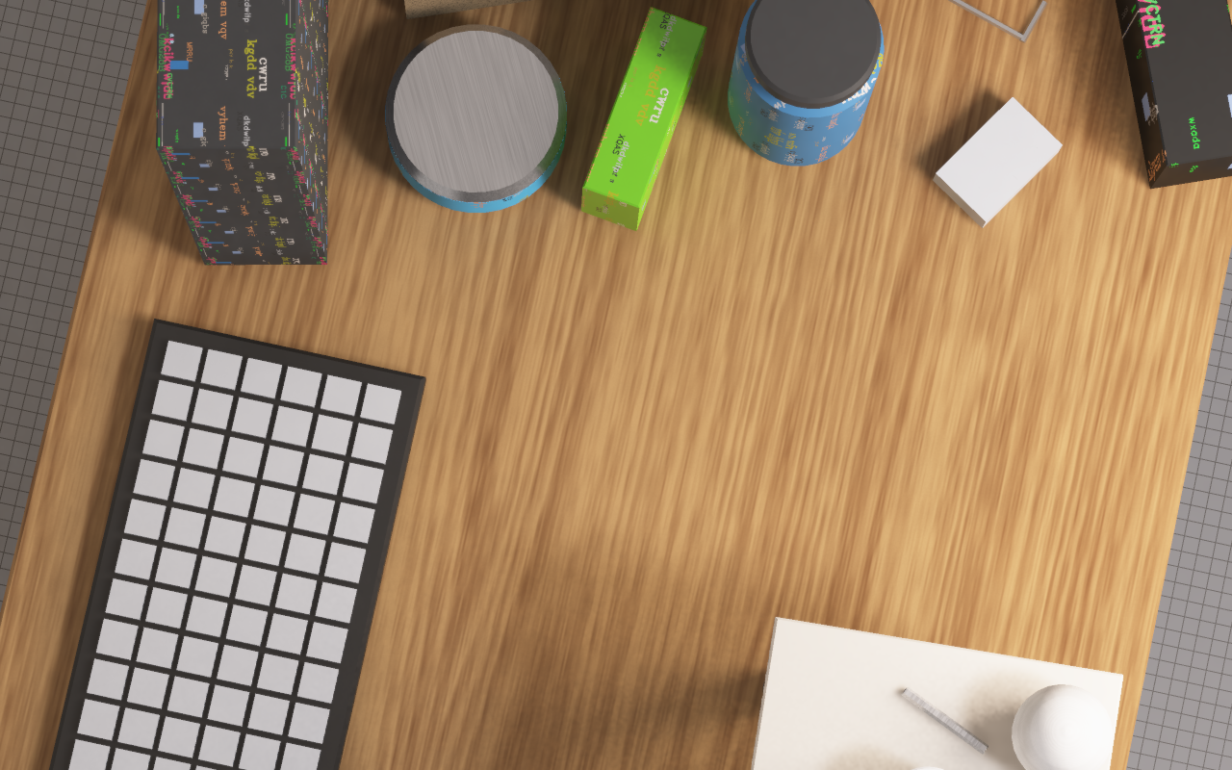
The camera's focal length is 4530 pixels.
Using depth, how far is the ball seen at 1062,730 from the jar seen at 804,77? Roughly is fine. The distance separating the ball seen at 1062,730 and the jar seen at 804,77 is roughly 0.3 meters.
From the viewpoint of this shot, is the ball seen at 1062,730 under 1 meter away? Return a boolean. False
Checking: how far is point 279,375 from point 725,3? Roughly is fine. Going straight from point 279,375 to point 725,3 covers 0.3 meters.
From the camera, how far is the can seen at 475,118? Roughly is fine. The depth of the can seen at 475,118 is 2.1 meters.
